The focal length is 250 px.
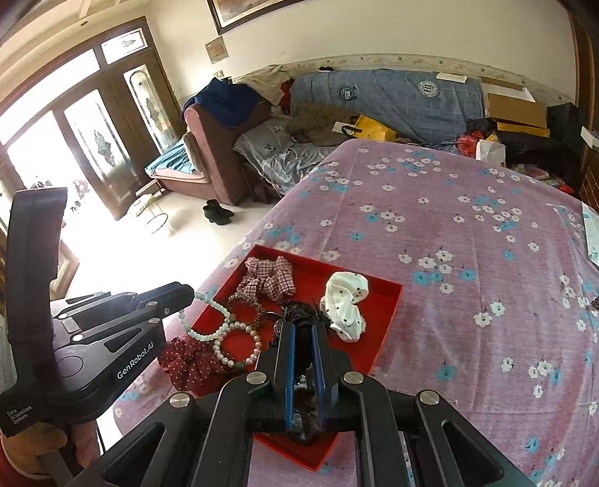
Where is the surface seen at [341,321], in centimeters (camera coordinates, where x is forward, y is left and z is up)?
(24.2, -4.3, -8.0)

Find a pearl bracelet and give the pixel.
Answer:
(239, 345)

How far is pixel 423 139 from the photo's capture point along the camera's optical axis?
1289 millimetres

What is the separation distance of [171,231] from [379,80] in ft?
6.833

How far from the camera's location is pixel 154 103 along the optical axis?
2.612 meters

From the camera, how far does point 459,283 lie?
0.975ft

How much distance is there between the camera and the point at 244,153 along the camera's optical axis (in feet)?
5.328

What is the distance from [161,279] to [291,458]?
178.5cm

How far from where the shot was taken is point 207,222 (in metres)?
1.987

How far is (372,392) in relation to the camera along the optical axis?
6.7cm

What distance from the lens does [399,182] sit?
494 millimetres

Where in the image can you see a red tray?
(384, 309)

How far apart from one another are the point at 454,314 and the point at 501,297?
88 millimetres

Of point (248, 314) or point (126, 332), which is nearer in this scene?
point (126, 332)

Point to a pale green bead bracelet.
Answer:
(207, 309)

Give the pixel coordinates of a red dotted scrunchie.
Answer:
[187,361]

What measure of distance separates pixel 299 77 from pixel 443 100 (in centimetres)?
113.0

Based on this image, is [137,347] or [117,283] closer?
[137,347]

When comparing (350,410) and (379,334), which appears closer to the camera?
(350,410)

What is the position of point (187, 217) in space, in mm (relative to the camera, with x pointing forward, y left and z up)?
(2146, 1053, 259)

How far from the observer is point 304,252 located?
40.4cm
